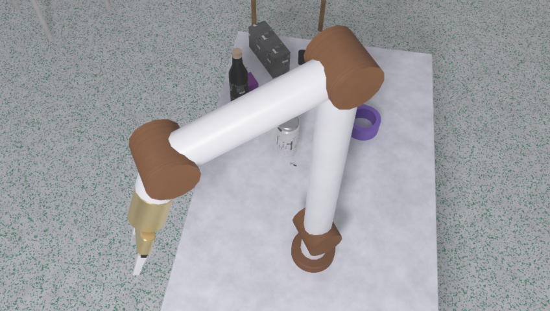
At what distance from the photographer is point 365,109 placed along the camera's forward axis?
1.65 metres

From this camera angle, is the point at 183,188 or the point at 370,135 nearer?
the point at 183,188

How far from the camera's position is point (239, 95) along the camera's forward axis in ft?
5.37

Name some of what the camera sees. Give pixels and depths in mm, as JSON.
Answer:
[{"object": "box", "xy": [269, 49], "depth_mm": 1713}, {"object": "jar", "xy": [288, 137], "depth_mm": 1499}, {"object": "bottle", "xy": [237, 76], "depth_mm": 1570}]

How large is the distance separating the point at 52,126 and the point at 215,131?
203.5 cm

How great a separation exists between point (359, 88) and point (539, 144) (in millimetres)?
2116

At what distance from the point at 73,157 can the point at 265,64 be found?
3.911ft

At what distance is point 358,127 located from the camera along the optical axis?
1.60 meters

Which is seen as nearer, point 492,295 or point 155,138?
point 155,138

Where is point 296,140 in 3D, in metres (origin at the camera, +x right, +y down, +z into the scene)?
(0.064, -0.045, 1.533)

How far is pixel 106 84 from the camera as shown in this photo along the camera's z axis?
2.72 metres

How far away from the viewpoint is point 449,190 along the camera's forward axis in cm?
239.0

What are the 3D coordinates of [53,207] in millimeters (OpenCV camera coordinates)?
(-987, 233, 2306)

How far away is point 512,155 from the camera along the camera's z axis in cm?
250.7

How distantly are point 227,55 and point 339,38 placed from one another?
2.13 m

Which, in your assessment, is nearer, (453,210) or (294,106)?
(294,106)

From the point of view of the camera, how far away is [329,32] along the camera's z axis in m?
0.79

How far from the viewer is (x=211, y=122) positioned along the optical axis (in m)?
0.80
